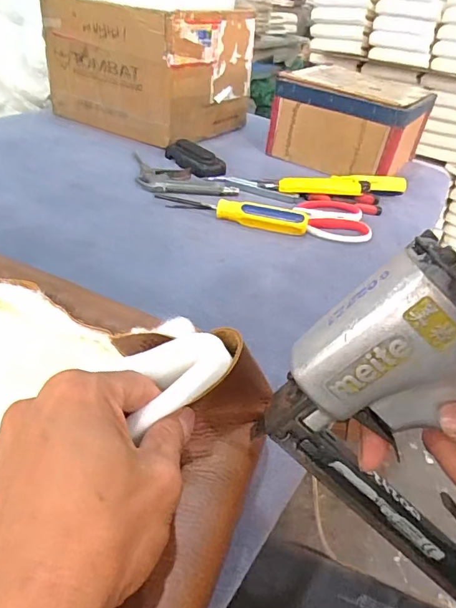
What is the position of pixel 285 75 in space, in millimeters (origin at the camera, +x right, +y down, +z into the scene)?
(91, -362, 709)

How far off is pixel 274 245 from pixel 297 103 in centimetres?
31.0

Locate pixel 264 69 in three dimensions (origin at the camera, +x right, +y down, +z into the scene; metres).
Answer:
(0.214, -1.373, 2.623)

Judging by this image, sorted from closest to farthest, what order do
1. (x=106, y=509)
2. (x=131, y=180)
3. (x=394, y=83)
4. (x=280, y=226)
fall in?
1. (x=106, y=509)
2. (x=280, y=226)
3. (x=131, y=180)
4. (x=394, y=83)

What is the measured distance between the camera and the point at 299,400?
0.228 m

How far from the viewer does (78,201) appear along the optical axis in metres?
0.557

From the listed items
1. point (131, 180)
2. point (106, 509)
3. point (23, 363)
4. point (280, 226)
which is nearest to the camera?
point (106, 509)

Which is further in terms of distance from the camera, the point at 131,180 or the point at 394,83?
the point at 394,83

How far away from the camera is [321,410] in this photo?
22.6cm

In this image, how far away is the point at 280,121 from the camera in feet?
2.488

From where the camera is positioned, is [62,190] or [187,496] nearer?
[187,496]

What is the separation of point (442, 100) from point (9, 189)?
1457mm

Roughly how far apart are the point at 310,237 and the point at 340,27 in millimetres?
1420

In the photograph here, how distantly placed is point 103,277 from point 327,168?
466 mm

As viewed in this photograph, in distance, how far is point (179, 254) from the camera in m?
0.499

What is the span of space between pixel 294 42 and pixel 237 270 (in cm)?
254.6

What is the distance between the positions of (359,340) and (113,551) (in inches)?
5.09

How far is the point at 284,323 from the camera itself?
16.95 inches

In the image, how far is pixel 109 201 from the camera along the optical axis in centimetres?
56.7

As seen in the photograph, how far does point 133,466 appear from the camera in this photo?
0.177m

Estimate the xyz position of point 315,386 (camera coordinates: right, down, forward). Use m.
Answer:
(0.042, 0.039, 0.219)

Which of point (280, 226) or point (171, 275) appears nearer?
point (171, 275)

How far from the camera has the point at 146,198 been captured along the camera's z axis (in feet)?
1.940
